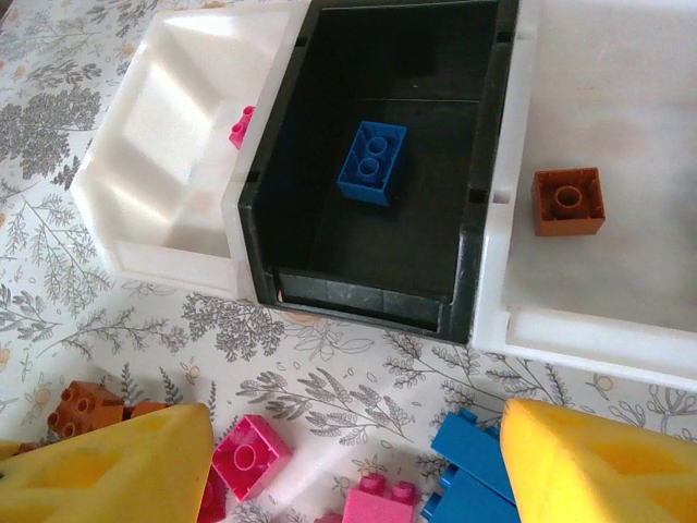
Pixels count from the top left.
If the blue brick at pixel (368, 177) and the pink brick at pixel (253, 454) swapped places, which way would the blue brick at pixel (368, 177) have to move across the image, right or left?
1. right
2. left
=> 2. left
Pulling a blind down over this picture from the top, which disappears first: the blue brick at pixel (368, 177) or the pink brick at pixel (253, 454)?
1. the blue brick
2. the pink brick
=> 1. the blue brick
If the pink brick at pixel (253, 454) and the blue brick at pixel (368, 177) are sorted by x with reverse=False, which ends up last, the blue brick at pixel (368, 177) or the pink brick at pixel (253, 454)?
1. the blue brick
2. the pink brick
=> 1. the blue brick
